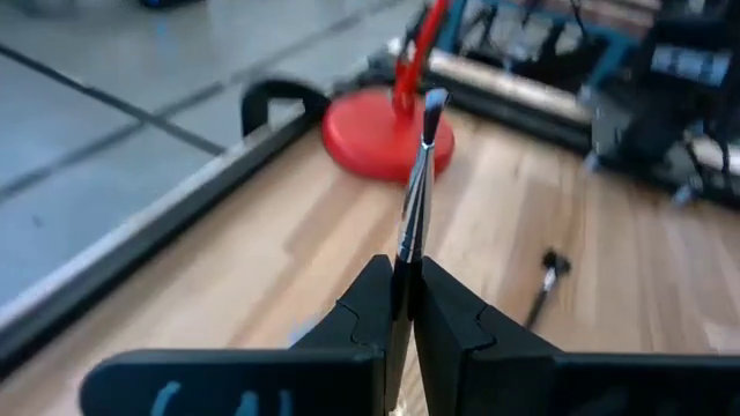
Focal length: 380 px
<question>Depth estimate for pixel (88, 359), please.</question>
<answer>0.221 m</answer>
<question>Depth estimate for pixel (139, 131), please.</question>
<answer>1.828 m</answer>
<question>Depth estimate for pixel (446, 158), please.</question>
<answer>0.401 m</answer>
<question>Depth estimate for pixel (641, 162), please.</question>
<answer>0.449 m</answer>
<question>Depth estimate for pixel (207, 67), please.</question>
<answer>2.404 m</answer>
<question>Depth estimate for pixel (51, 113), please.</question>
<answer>1.823 m</answer>
